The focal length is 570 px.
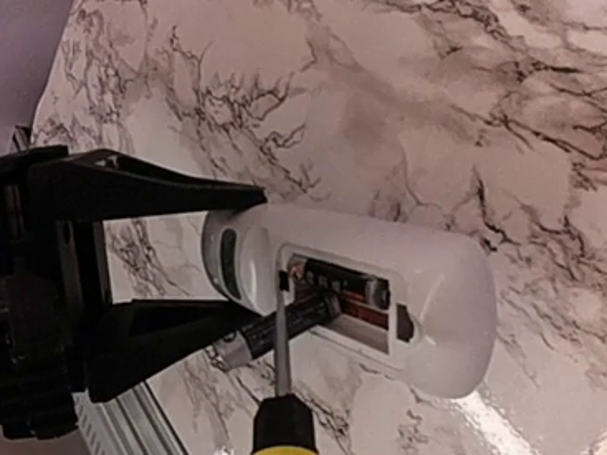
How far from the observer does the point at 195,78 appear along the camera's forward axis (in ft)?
1.219

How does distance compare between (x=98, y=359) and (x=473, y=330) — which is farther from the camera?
(x=98, y=359)

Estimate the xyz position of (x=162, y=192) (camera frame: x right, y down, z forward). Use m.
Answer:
(-0.050, -0.013, 0.201)

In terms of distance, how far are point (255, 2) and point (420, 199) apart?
174mm

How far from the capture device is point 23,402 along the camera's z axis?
121 mm

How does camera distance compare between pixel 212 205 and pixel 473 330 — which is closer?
pixel 473 330

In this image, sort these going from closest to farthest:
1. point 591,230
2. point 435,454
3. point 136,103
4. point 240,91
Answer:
point 591,230 < point 435,454 < point 240,91 < point 136,103

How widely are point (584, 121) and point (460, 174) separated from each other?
0.057 metres

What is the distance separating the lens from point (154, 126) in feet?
1.339

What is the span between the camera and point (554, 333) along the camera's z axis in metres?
0.194

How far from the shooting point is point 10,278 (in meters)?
0.152

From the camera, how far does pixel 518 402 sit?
201 mm

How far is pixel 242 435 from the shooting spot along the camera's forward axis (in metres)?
0.315

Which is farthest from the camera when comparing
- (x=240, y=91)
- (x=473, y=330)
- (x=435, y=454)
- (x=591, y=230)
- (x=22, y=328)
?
(x=240, y=91)

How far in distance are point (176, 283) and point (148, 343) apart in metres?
0.161

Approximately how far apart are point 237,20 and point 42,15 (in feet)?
1.315

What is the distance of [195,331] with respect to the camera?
0.220 meters

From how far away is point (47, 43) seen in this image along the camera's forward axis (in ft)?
2.085

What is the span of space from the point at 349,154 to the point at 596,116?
11.9cm

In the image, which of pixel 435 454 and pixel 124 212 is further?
pixel 435 454

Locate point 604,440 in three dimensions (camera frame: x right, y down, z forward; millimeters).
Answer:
(109, 73, 175)

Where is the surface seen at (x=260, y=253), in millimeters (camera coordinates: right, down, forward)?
(-15, 9, 200)

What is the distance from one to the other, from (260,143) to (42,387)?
0.714ft
